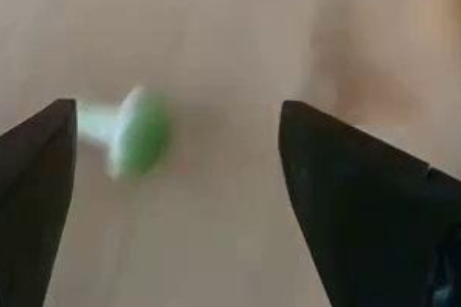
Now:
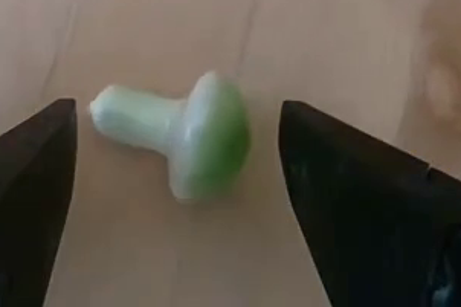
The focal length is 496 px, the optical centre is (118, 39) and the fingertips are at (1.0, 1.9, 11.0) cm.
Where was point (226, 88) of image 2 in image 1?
[149, 98]
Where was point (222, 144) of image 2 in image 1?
[147, 139]
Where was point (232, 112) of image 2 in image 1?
[154, 115]
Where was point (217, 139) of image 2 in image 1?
[143, 135]
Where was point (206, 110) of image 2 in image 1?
[134, 114]
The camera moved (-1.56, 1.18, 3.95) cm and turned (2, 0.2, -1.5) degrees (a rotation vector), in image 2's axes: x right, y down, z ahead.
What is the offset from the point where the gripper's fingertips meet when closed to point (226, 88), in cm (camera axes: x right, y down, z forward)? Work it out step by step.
Match in image 1: (149, 98)
Lens distortion: small
With the camera's turn undone = (149, 98) rotated by (-2, -0.2, 1.5) degrees = (146, 116)
Parallax in x = 146 - 226 = -80 px
Pixels from centre = 146 - 118 = 28 px
Depth = (focal length * move right - pixels from centre * move ahead) / parallax = (496 * (-1.56) - 28 * 3.95) / (-80) = (-773.76 - 110.6) / (-80) = -884.36 / (-80) = 11.1 cm
Right of the camera = (x - centre x) * depth / focal length = (226 - 118) * 11.1 / 496 = 2.4 cm
Down from the camera = (y - centre y) * depth / focal length = (88 - 39) * 11.1 / 496 = 1.1 cm
From the fingertips = (right, down, depth) - fingertips = (2.4, 1.1, 11.1) - (1.0, 1.9, 11.0) = (1.4, -0.8, 0.1) cm
Between the fingers? yes
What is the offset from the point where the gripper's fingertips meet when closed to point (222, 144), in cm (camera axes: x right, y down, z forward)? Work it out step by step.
Match in image 1: (147, 139)
Lens distortion: small
With the camera's turn undone = (147, 139) rotated by (-2, -0.2, 1.5) degrees = (143, 158)
Parallax in x = 143 - 222 = -79 px
Pixels from centre = 143 - 118 = 25 px
Depth = (focal length * move right - pixels from centre * move ahead) / parallax = (496 * (-1.56) - 25 * 3.95) / (-79) = (-773.76 - 98.75) / (-79) = -872.51 / (-79) = 11.0 cm
Right of the camera = (x - centre x) * depth / focal length = (222 - 118) * 11.0 / 496 = 2.3 cm
Down from the camera = (y - centre y) * depth / focal length = (144 - 39) * 11.0 / 496 = 2.3 cm
From the fingertips = (right, down, depth) - fingertips = (2.3, 2.3, 11.0) - (1.0, 1.9, 11.0) = (1.3, 0.4, 0.0) cm
Between the fingers? yes
